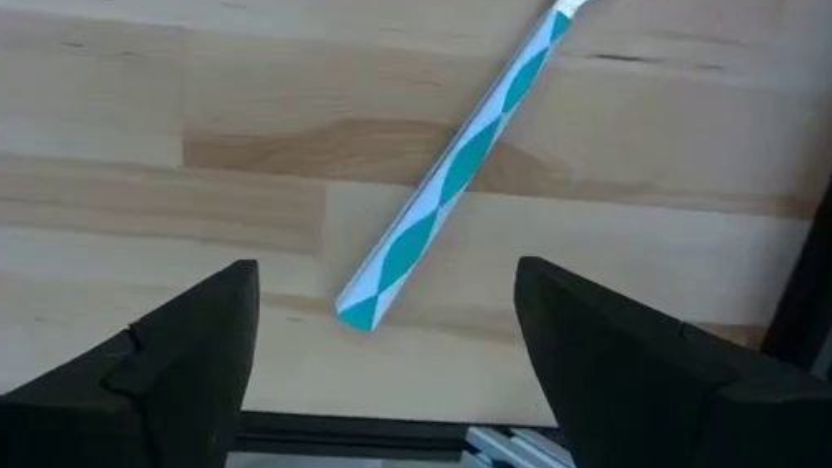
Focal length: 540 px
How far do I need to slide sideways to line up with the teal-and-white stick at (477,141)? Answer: 2.9 cm right.
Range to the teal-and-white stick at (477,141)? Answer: 16.8 cm.
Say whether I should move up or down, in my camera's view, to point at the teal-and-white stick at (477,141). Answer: Up.
